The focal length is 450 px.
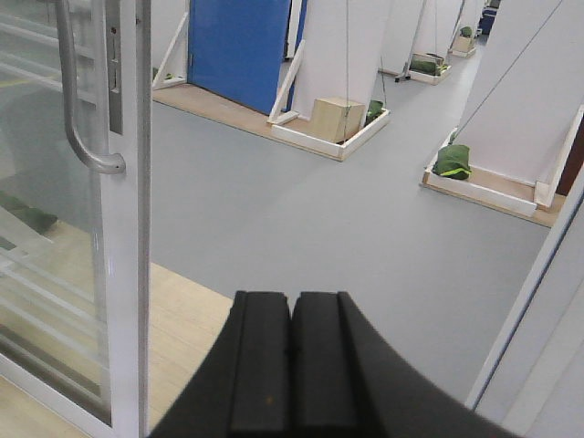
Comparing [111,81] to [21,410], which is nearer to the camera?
[111,81]

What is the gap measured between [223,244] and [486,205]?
1.60 metres

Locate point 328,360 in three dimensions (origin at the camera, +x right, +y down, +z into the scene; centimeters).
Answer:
(0.7, 3.1, 8.8)

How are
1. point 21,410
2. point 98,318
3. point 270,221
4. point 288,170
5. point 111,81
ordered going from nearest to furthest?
point 111,81 → point 98,318 → point 21,410 → point 270,221 → point 288,170

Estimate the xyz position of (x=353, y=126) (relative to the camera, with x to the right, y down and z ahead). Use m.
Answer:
(0.435, -0.548, 3.170)

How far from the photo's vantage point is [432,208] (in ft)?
8.19

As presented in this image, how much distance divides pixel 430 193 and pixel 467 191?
8.84 inches

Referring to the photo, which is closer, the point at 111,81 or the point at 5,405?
the point at 111,81

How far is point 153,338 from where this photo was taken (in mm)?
1380

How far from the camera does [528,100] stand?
2.85 m

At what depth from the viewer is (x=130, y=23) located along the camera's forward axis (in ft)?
1.89

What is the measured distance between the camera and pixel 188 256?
1795 millimetres

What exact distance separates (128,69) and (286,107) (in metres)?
2.97

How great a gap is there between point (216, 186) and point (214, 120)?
3.283 ft

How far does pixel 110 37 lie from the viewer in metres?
0.60

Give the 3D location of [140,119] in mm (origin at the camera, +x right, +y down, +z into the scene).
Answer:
(-213, -121, 641)

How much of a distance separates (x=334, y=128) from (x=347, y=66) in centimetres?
57.1

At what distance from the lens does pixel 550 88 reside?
2.77 meters

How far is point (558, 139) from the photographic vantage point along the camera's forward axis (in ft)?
9.39

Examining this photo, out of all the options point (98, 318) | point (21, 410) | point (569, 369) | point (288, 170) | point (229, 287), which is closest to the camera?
point (569, 369)

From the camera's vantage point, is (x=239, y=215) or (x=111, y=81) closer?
(x=111, y=81)

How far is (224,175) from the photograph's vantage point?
247.2cm

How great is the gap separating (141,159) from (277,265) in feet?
3.95
